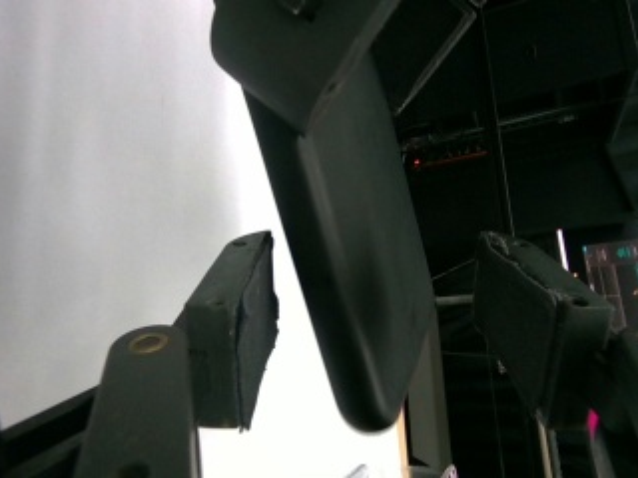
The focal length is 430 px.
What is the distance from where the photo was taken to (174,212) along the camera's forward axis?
21.4 cm

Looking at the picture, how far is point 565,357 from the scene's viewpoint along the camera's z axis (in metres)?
0.070

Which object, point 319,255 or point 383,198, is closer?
point 319,255

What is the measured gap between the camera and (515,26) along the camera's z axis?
4.998 feet

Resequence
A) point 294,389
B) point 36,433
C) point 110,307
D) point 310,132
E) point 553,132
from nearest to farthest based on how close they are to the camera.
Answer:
point 36,433 < point 310,132 < point 110,307 < point 294,389 < point 553,132

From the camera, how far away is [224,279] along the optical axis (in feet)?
0.254

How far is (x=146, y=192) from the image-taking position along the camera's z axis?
201 mm

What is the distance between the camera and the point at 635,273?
1428 millimetres

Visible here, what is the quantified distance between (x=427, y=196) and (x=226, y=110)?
69.92 inches

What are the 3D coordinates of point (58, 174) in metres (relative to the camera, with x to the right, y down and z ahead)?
(-0.097, -0.024, 0.166)

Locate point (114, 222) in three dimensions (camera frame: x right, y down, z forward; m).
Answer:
(-0.085, -0.007, 0.184)

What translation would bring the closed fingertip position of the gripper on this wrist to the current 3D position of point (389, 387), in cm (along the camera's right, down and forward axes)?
(0.2, 2.8, -1.3)

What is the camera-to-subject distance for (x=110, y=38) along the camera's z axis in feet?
0.642

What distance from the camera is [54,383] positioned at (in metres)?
0.154

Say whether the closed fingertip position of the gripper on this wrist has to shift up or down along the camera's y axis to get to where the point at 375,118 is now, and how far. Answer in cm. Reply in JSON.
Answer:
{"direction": "up", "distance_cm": 4.2}

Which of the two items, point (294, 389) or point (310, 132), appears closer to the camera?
point (310, 132)

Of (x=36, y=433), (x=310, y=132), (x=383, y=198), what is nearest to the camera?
(x=36, y=433)

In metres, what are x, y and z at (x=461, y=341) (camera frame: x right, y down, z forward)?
(0.590, 0.424, 1.762)

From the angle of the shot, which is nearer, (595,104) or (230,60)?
(230,60)

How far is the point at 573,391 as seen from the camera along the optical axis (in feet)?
0.237

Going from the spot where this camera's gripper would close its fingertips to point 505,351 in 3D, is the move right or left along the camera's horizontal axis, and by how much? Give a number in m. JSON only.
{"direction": "right", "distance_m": 0.024}

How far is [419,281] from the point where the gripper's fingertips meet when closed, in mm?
30

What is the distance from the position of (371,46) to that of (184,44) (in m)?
0.137

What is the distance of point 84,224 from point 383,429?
0.139 m

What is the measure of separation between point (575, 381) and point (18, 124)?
0.601ft

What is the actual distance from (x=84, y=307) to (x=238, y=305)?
0.123 metres

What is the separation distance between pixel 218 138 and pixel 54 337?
138mm
